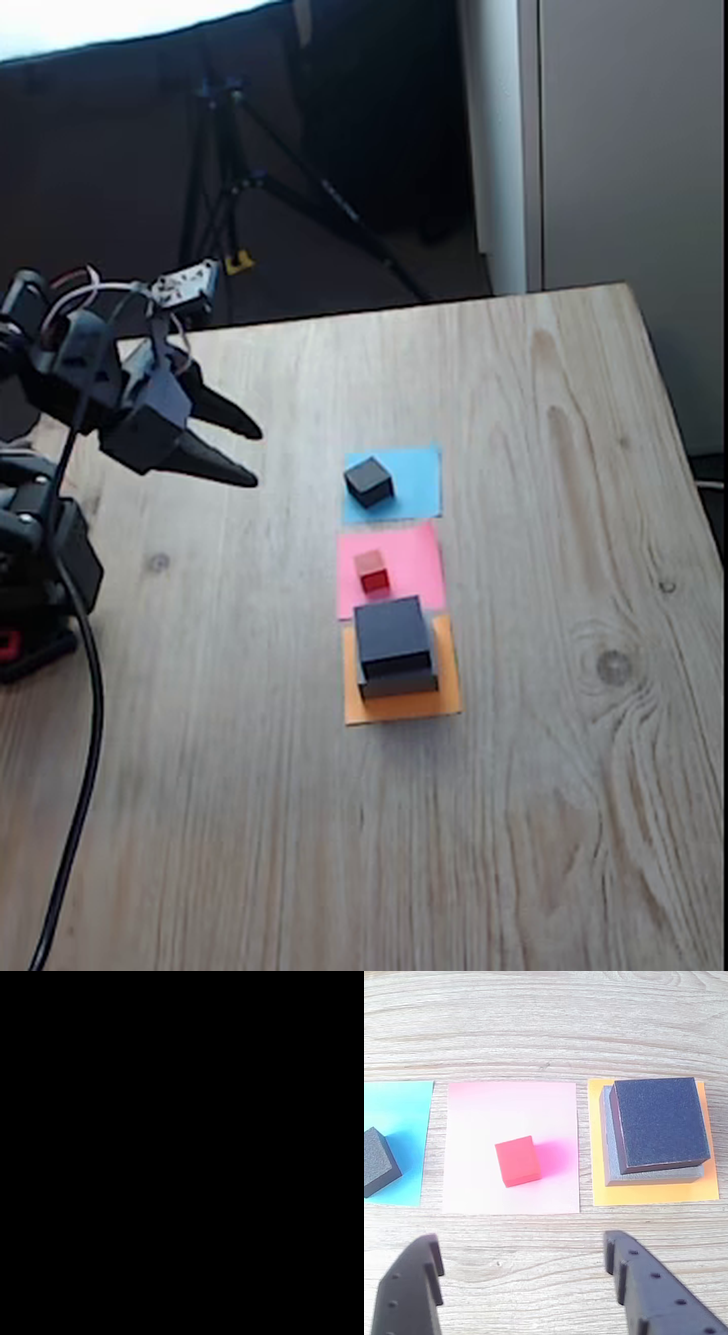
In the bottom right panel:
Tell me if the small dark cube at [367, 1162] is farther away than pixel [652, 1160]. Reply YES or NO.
YES
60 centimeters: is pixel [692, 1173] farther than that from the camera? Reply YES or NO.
NO
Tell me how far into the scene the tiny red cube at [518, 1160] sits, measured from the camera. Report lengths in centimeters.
29.6 centimeters
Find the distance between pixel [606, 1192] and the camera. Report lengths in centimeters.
30.9 centimeters
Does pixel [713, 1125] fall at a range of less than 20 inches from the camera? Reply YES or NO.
YES
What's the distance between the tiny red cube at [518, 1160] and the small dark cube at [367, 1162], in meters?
0.158 meters
